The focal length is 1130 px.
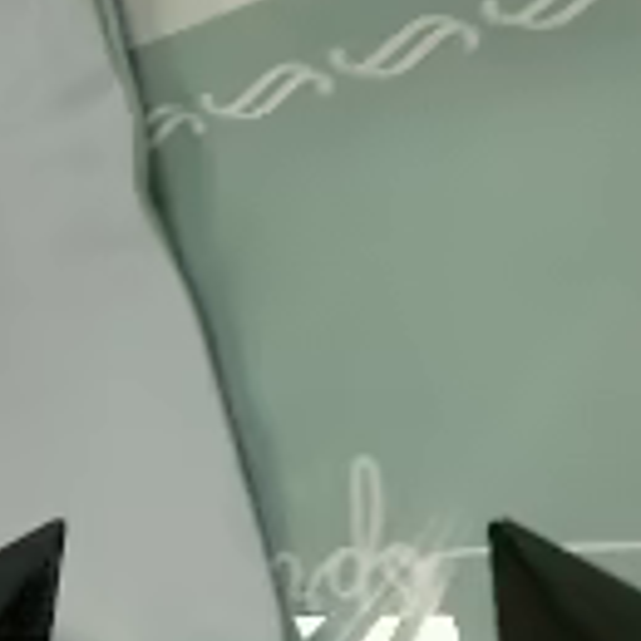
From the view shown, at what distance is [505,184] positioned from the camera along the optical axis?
0.24 metres

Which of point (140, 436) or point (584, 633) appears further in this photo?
point (140, 436)

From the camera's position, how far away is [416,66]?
241 mm

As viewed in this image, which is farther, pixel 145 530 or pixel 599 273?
pixel 145 530

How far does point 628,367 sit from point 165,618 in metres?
0.17

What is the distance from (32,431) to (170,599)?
0.213 feet

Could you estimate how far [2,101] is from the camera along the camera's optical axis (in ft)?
0.97

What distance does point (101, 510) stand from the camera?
0.33m

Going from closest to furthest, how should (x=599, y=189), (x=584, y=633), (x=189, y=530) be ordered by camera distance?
(x=584, y=633)
(x=599, y=189)
(x=189, y=530)

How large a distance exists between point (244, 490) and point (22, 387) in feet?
0.25

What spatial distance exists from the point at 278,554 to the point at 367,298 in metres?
0.09

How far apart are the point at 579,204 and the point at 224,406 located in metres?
0.11

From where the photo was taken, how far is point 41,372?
12.71 inches

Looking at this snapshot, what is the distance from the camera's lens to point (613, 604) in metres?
0.16

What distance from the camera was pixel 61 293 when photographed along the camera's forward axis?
30.9 cm

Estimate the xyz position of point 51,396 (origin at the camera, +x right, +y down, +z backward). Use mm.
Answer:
(-78, 22, -325)

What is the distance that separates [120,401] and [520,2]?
155 millimetres

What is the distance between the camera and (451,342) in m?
0.26

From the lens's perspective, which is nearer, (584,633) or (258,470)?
(584,633)

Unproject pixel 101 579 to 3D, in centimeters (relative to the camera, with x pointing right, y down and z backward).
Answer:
(-6.7, 7.9, -34.3)

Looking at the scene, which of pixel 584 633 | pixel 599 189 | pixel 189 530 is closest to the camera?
pixel 584 633

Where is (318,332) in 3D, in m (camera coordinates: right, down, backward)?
(-0.001, 0.003, -0.275)

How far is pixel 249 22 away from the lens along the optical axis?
25.5 cm
